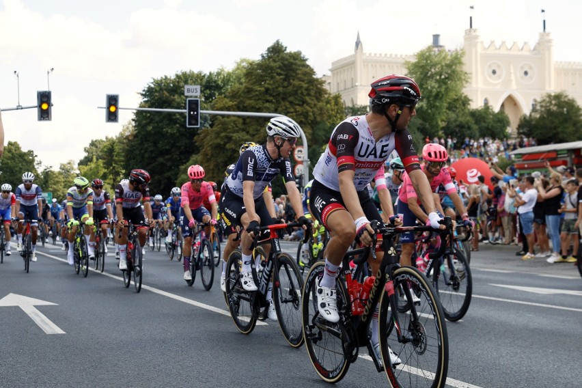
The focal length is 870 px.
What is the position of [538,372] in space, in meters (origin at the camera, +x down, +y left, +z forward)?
(1.42, -1.97, 6.91)

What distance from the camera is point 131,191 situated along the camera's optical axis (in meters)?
15.1

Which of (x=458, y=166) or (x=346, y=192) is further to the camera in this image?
(x=458, y=166)

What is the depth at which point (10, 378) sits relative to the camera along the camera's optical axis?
6660mm

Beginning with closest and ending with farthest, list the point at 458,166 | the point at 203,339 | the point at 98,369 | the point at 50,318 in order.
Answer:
the point at 98,369 → the point at 203,339 → the point at 50,318 → the point at 458,166

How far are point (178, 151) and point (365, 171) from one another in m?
67.6

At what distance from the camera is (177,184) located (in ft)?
233

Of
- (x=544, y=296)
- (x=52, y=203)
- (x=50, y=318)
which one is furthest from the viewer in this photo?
(x=52, y=203)

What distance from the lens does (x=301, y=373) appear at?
683 centimetres

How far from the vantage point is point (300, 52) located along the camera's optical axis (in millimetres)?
63531

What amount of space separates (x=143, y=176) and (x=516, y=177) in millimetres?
13494

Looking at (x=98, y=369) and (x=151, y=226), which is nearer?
(x=98, y=369)

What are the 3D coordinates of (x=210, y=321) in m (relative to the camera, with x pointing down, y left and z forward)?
(1.46, 0.93, 9.95)

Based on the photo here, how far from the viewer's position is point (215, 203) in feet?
48.2

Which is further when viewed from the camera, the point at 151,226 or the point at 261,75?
the point at 261,75

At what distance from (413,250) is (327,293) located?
466 cm

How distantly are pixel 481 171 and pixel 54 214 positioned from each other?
25783mm

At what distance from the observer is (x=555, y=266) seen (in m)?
18.6

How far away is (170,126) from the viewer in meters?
73.0

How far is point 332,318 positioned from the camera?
6262 mm

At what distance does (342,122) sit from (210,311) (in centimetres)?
520

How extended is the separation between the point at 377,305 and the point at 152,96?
6992cm

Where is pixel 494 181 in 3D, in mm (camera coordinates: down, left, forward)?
(-359, -5776, 24719)
